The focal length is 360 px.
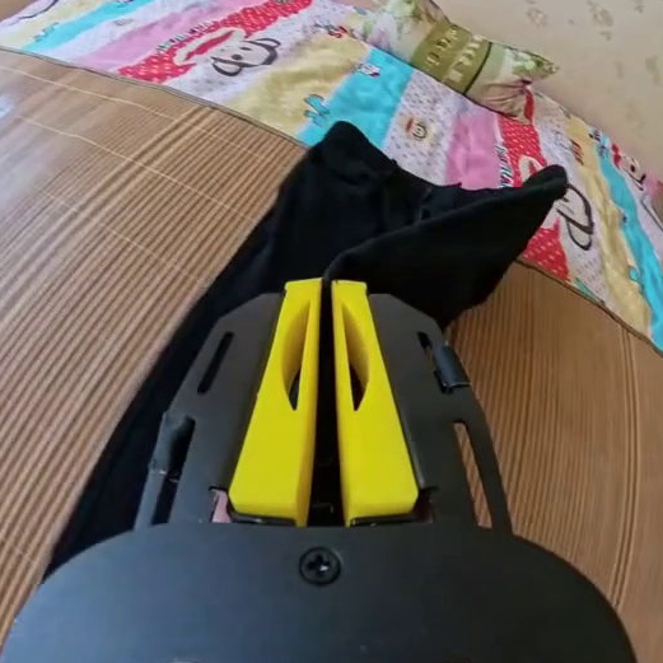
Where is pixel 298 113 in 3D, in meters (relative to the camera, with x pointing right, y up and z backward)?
(-0.053, 0.355, -0.516)

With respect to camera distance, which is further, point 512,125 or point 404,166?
point 512,125

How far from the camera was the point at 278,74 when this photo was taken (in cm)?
55.5

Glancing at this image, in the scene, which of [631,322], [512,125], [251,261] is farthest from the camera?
[512,125]

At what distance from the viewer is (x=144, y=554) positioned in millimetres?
47

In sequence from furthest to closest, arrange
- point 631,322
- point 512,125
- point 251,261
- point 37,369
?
point 512,125 > point 631,322 > point 251,261 > point 37,369

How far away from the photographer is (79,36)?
1.633 ft

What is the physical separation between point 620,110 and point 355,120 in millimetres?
1056

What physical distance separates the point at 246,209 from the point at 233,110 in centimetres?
21.6

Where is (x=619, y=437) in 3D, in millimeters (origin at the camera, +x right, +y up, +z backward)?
(405, -160, -404)

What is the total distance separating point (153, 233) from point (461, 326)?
37.2cm

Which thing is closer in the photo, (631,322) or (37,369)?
(37,369)

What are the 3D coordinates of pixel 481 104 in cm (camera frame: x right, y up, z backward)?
(39.0, 56.4, -74.7)

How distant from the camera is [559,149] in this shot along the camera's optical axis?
745 millimetres

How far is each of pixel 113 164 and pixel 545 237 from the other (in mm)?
683

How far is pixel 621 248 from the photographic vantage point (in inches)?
24.46

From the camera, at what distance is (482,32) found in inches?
32.02

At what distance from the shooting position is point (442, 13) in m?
0.702

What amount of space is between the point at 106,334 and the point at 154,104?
0.391 meters

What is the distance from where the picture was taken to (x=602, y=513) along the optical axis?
34.8 centimetres

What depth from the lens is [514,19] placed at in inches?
29.49

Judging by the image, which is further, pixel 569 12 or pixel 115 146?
pixel 569 12

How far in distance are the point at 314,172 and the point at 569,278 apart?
44.5 centimetres
